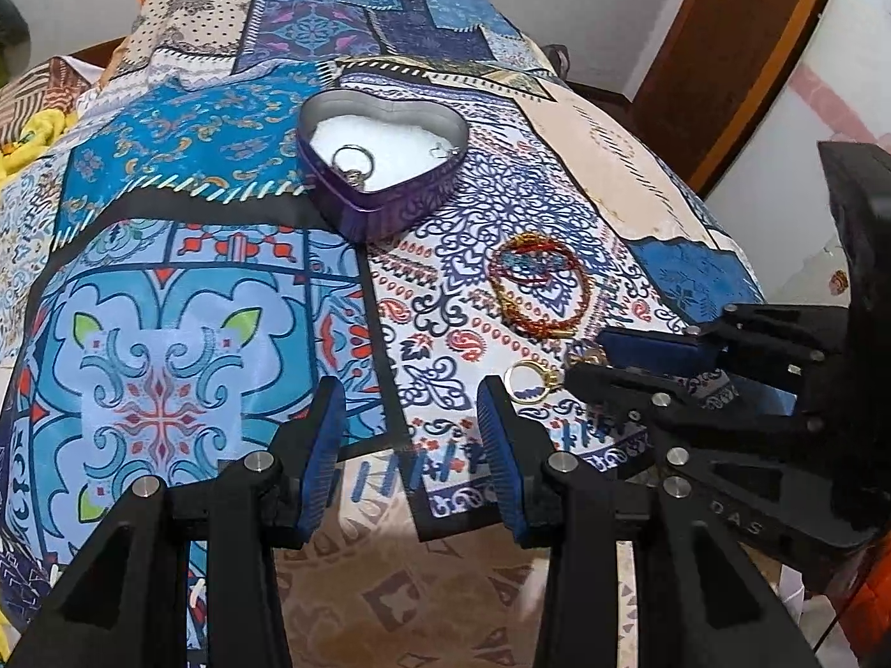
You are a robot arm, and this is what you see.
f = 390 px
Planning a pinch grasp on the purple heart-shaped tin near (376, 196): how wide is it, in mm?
84 millimeters
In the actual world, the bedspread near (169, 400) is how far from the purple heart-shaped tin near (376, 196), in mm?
126 millimeters
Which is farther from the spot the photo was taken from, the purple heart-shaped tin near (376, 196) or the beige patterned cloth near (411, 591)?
the purple heart-shaped tin
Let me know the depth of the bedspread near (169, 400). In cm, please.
12.9 centimeters
